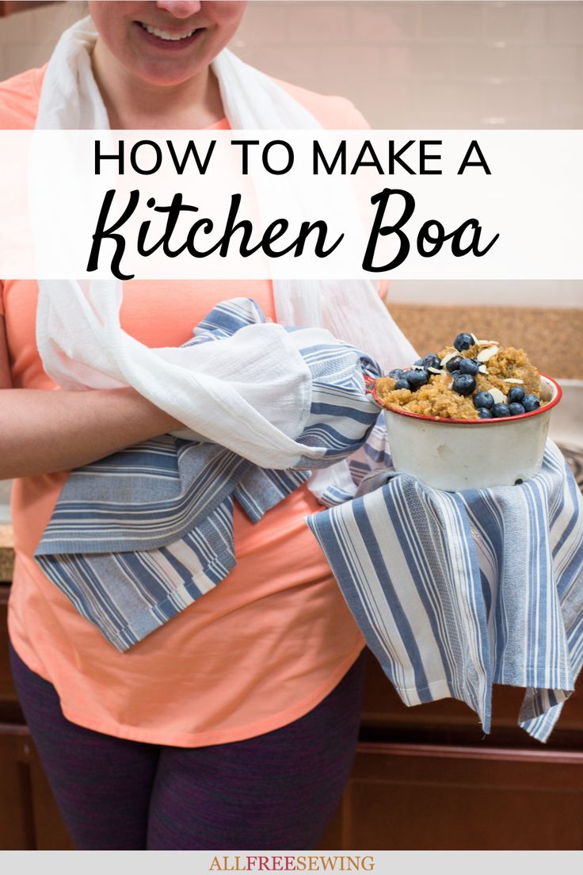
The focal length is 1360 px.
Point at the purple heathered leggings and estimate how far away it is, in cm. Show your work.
Position in the image: (196, 779)
Endpoints: (47, 776), (346, 779)
Size in the image = sqrt((346 - 47)^2 + (779 - 776)^2) = 299 px
True size: about 34.9 cm
Distance = focal length * true size / size in the image = 1360 * 34.9 / 299 = 158.7 cm
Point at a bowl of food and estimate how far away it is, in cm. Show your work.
Position in the image: (467, 415)
Endpoints: (386, 419), (550, 412)
Size in the image = sqrt((550 - 386)^2 + (419 - 412)^2) = 164 px
True size: about 16.2 cm
Distance = focal length * true size / size in the image = 1360 * 16.2 / 164 = 134.3 cm
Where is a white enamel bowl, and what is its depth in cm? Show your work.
Position in the image: (471, 445)
Endpoints: (390, 452), (546, 435)
Size in the image = sqrt((546 - 390)^2 + (452 - 435)^2) = 157 px
True size: about 15.4 cm
Distance = focal length * true size / size in the image = 1360 * 15.4 / 157 = 133.4 cm
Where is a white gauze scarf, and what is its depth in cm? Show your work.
Position in the image: (221, 371)
Endpoints: (60, 39), (315, 490)
Size in the image = sqrt((315 - 60)^2 + (490 - 39)^2) = 518 px
True size: about 54.2 cm
Distance = focal length * true size / size in the image = 1360 * 54.2 / 518 = 142.3 cm
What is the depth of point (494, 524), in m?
1.357
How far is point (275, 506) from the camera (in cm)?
151.0
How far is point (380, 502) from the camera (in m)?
1.377
